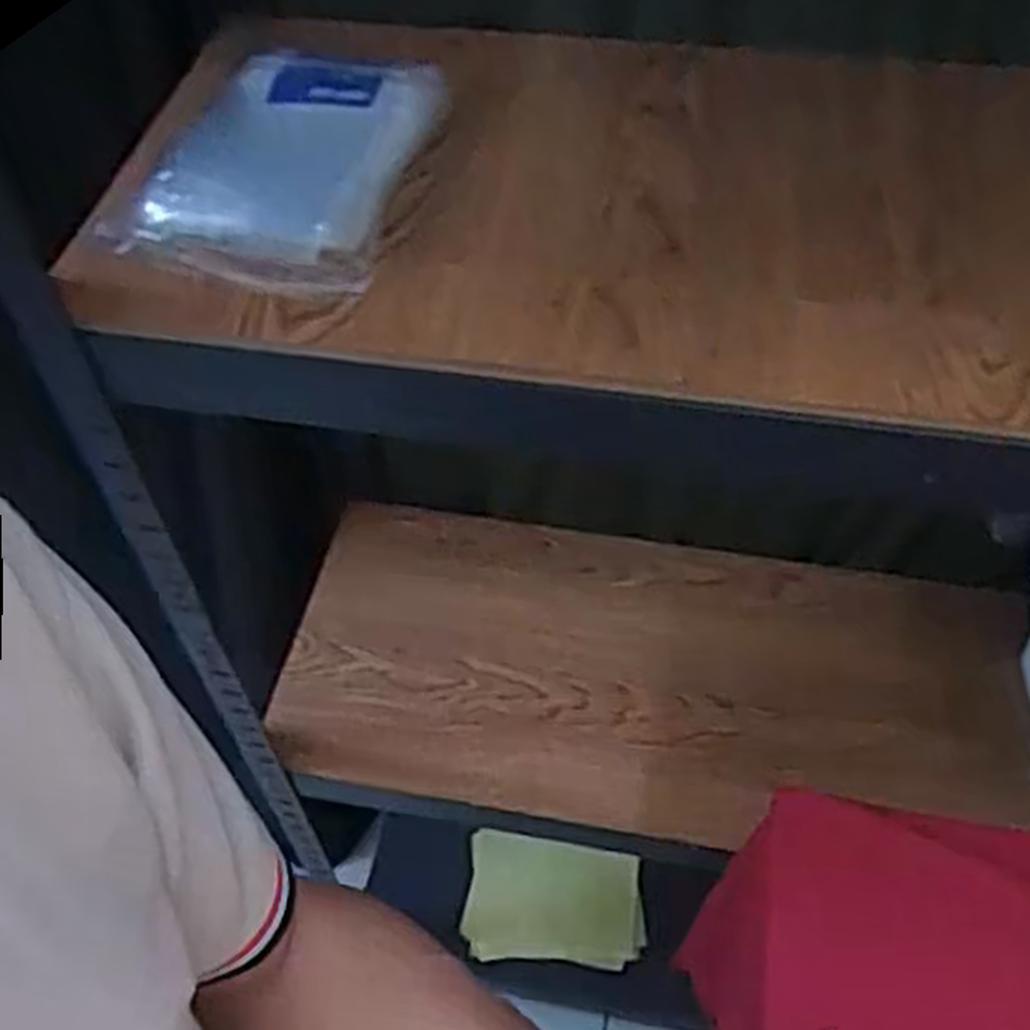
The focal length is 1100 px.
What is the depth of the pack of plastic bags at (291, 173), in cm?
60.3
